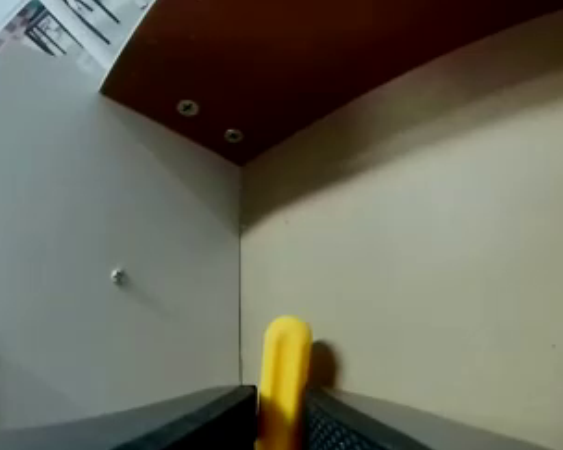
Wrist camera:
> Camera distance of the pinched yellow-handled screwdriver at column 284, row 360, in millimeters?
96 millimeters
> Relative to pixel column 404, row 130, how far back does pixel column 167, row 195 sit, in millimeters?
27 millimeters
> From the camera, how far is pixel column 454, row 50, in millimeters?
101 millimeters
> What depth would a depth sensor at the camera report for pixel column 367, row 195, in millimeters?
114 millimeters
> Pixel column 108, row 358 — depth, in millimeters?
91 millimeters
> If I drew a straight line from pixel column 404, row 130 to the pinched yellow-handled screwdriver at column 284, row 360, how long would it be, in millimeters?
105 millimeters
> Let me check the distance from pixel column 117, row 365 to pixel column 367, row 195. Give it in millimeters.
124 millimeters
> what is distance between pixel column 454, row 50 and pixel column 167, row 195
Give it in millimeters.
151 millimeters
